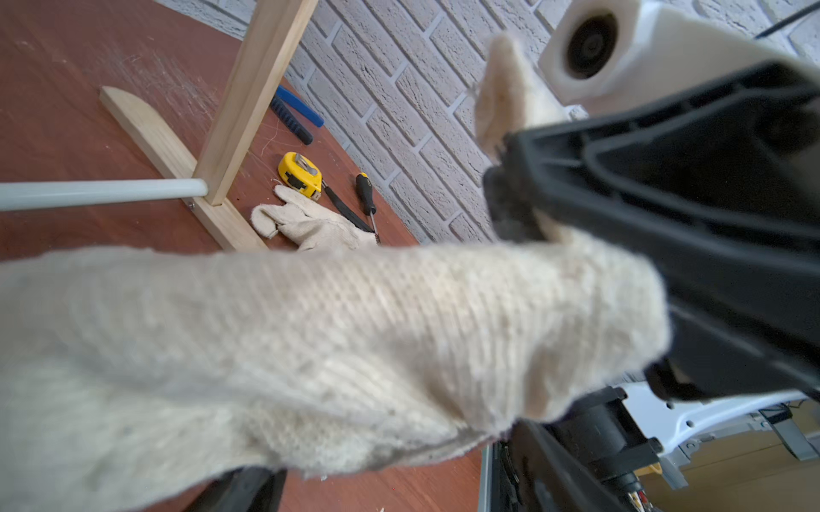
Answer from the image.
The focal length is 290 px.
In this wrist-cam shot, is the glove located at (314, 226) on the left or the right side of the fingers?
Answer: Left.
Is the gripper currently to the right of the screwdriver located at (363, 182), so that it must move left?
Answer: Yes.
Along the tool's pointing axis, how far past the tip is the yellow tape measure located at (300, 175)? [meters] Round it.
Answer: ~0.31 meters.
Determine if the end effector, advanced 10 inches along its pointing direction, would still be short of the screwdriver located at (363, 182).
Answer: Yes.
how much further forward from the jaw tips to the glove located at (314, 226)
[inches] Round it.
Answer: ~9 inches.
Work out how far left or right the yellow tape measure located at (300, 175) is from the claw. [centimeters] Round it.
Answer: Left by 13 centimeters.
